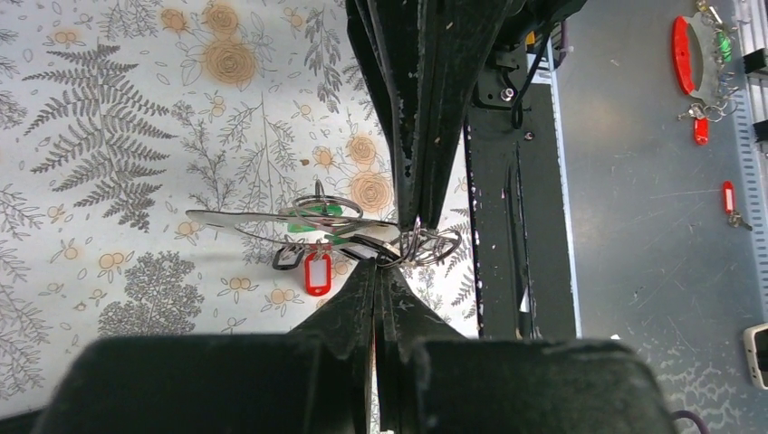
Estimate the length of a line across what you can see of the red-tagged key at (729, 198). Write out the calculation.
True size ≈ 4.8 cm
Edge pixels: (728, 181), (730, 213)
Size in the image = √((730 − 728)² + (213 − 181)²) = 32 px
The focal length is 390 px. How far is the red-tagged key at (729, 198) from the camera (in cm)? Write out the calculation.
Depth = focal length × true size ÷ size in the image = 390 × 4.8 ÷ 32 = 58.5 cm
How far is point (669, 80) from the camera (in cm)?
54.2
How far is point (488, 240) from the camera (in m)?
0.412
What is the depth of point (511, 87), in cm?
43.5
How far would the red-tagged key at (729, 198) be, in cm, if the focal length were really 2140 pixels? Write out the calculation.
Depth = focal length × true size ÷ size in the image = 2140 × 4.8 ÷ 32 = 321.0 cm
